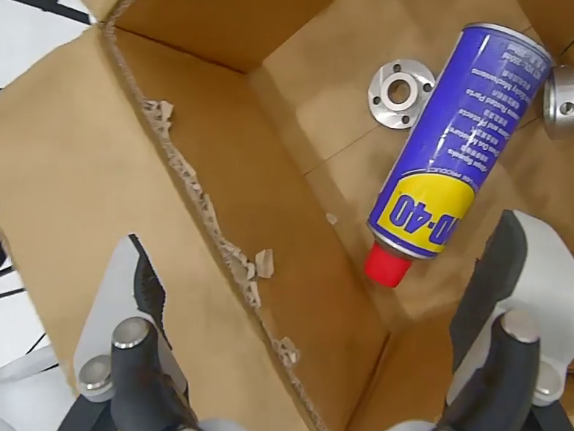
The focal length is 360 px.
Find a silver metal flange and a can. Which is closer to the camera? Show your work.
Silver metal flange: at (403, 84), depth: about 29.9 cm
Can: at (495, 70), depth: about 22.2 cm
Comparison: 22.2 < 29.9
Closer: can
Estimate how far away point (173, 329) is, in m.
0.20
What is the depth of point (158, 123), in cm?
21.1
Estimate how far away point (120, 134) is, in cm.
20.3
